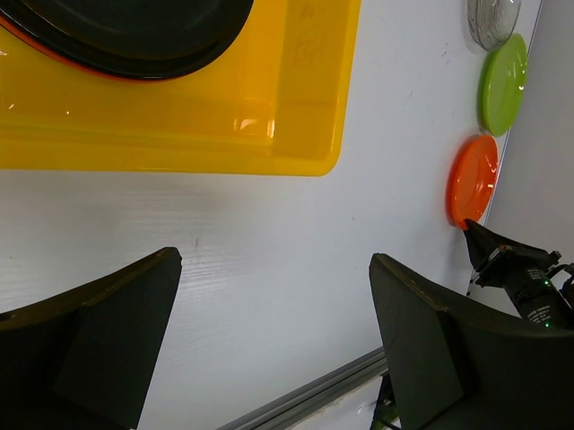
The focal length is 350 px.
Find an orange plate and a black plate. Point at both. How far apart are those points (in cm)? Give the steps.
Orange plate: at (473, 174), depth ≈ 55.0 cm
Black plate: at (134, 39), depth ≈ 16.1 cm
Gap in the image plane ≈ 36.3 cm
Depth gap = 55.0 - 16.1 = 38.9 cm
Distance = √(gap in the image plane² + depth gap²) = √(36.3² + 38.9²) = 53.2 cm
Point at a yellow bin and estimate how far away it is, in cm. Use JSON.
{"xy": [262, 112], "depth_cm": 26.8}
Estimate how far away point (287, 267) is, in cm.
33.1
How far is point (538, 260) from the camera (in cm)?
49.7
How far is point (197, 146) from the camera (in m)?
0.239
